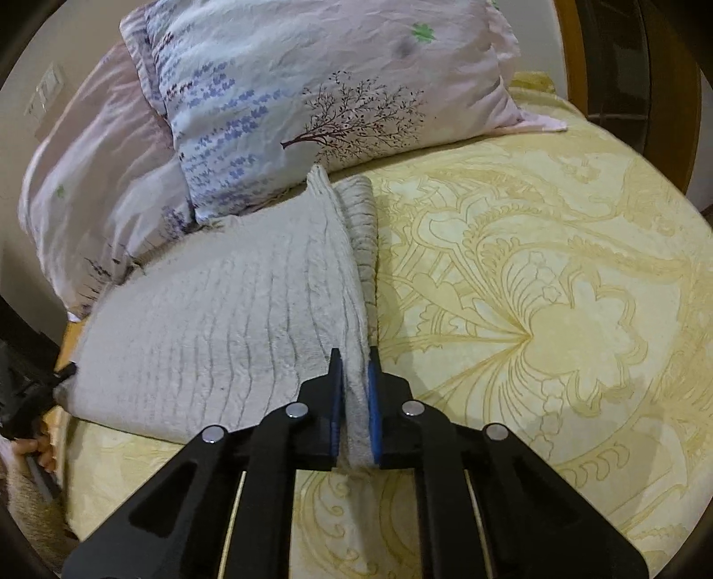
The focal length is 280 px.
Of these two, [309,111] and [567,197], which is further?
[309,111]

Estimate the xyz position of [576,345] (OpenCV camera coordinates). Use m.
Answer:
(0.112, 0.028, 0.103)

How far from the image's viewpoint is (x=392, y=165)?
0.256 metres

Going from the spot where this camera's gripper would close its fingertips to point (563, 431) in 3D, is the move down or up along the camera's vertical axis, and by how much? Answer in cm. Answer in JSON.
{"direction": "down", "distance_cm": 2.6}

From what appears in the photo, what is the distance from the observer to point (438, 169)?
228mm

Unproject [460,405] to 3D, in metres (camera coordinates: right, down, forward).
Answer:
(0.048, 0.053, 0.111)

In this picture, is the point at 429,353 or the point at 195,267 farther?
the point at 195,267

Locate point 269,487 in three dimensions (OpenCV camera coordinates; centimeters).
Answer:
(-2.0, 4.5, 4.8)

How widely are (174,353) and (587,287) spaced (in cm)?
27.0

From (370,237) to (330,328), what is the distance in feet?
0.235

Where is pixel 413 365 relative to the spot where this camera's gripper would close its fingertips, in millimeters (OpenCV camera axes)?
(28, 1, 3)

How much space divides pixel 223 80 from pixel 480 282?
0.291 meters

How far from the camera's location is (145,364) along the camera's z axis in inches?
6.32

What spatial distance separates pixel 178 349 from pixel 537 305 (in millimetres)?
227

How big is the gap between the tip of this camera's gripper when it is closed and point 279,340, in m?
0.044

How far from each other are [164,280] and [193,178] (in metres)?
0.120

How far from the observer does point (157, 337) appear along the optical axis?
176mm

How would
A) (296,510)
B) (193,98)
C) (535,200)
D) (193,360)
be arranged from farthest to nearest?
(193,98), (535,200), (193,360), (296,510)

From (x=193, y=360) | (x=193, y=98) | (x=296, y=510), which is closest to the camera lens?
(x=296, y=510)

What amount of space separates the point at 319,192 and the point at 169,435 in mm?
213

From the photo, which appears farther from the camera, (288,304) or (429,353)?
(288,304)

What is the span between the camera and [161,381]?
0.147 metres

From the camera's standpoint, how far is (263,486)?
48mm

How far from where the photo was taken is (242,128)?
0.720ft

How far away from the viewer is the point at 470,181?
203 millimetres

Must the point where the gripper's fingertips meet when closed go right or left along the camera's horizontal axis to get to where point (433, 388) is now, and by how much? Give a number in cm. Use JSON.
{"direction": "right", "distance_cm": 3.6}

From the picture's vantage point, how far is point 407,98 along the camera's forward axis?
204 mm
